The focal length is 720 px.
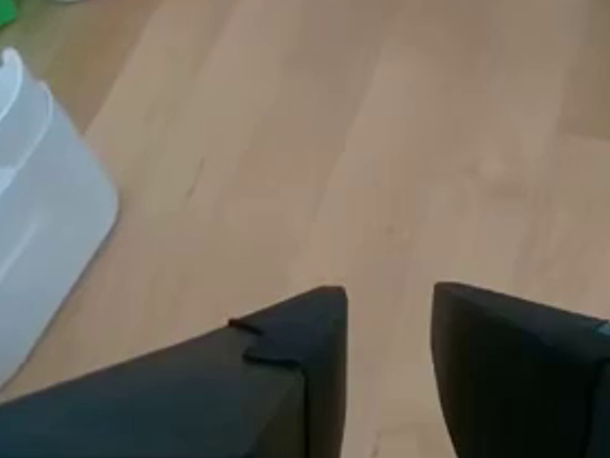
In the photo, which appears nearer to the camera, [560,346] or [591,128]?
[560,346]

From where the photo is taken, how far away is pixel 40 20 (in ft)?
1.486

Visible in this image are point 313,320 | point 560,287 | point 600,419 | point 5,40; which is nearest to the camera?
point 600,419

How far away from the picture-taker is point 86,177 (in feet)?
1.078

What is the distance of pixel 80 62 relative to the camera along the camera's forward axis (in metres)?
0.432

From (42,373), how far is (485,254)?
0.217 metres

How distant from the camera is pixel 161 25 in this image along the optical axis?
0.434 meters

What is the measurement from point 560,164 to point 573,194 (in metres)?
0.018

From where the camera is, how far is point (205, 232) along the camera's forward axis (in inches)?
14.32

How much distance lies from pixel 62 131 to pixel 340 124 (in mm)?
145

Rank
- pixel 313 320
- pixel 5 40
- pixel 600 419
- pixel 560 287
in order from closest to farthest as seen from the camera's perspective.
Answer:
pixel 600 419
pixel 313 320
pixel 560 287
pixel 5 40

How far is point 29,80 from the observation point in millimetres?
270

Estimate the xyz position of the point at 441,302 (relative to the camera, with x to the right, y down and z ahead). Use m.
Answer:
(0.019, 0.010, 0.100)

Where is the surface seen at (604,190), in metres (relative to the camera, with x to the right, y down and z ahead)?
(0.143, -0.018, 0.336)

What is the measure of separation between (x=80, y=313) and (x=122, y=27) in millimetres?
187

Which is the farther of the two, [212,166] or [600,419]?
[212,166]

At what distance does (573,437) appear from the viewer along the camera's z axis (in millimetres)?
63

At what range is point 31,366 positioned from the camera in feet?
1.137

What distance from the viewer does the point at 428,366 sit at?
31.4 cm

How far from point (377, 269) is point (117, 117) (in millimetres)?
177

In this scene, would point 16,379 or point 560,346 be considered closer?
point 560,346

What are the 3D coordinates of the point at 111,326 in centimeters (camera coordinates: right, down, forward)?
(-9.4, 4.7, 34.8)

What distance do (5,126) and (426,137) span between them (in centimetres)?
20.1
